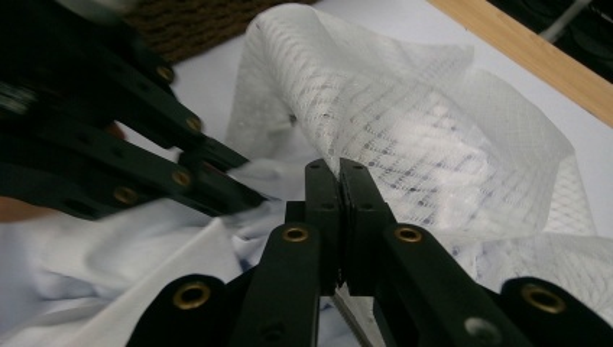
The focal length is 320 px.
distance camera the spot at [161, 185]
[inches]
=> Its depth is about 4 in.
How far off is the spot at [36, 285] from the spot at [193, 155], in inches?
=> About 5 in apart.
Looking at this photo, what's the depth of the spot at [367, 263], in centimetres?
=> It's 8 cm away.
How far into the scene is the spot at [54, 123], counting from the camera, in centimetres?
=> Close to 9 cm.
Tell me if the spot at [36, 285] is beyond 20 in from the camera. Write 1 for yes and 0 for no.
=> 0
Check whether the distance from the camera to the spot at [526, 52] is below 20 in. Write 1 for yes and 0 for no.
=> 1
